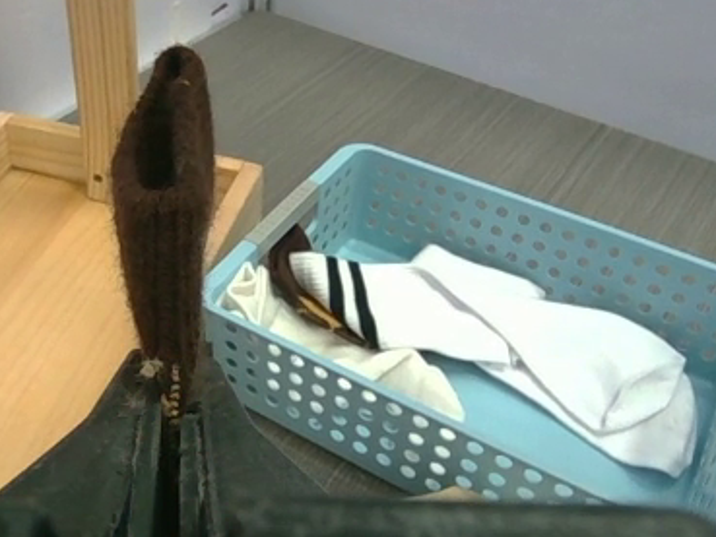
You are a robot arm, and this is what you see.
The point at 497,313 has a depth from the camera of 57.8 centimeters.
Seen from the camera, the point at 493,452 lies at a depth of 43.5 centimeters.
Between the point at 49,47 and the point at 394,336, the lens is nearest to the point at 394,336.
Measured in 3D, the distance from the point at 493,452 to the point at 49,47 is 55.7 centimeters.
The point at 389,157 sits 61.5 centimeters from the camera.
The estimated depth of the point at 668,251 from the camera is 56.5 centimeters.
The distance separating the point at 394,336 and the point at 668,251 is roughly 17.5 centimeters.
